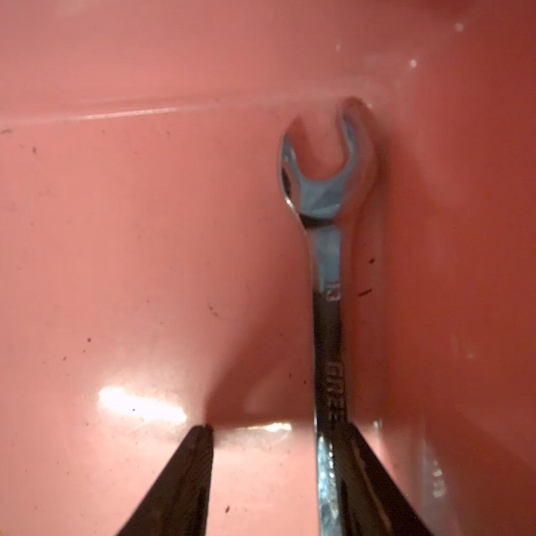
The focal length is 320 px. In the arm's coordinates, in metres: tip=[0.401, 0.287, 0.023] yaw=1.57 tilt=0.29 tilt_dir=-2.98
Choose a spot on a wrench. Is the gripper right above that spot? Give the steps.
Wrench: pixel (325, 203)
Going straight down, the gripper lands at: (271, 425)
Offset right in the picture: about 0.015 m
Offset up in the picture: about 0.067 m
Picture right, in the arm's axes = (cos(yaw), sin(yaw)) = (cos(1.57), sin(1.57)) = (0.001, 1.000)
Picture up, in the arm's axes = (-sin(yaw), cos(yaw)) = (-1.000, 0.001)
Move = offset right * picture right + offset up * picture up = 0.015 * (0.001, 1.000) + 0.067 * (-1.000, 0.001) = (-0.067, 0.015) m
Target = tip + move = (0.401, 0.287) + (-0.067, 0.015) = (0.334, 0.302) m
Distance to move = sqrt((-0.067)^2 + 0.015^2) = 0.069 m
Lined up (within 0.02 m)? 0.069 >= 0.02, so no
